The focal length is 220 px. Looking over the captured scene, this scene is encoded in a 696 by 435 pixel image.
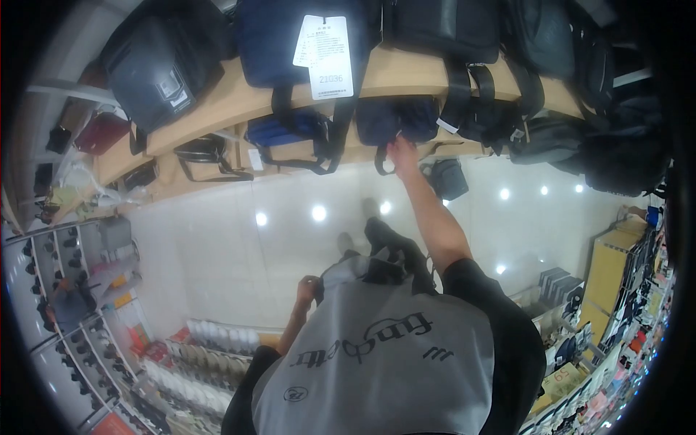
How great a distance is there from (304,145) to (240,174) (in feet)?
1.087

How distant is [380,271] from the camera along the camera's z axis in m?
0.433

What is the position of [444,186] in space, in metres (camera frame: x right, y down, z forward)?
(0.666, -0.185, 1.309)

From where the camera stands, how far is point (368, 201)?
147.7 cm

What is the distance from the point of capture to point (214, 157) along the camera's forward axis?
0.709m

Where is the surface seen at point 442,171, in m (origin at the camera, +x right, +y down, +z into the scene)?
(0.649, -0.282, 1.299)

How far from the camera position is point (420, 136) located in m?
0.630

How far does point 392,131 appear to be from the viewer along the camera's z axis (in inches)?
25.27

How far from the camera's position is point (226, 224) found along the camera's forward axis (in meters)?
1.589

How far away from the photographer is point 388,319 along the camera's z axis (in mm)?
273

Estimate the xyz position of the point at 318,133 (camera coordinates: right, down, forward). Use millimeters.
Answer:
(-71, -269, 689)

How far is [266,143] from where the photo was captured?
712 mm

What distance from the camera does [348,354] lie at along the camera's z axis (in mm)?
234
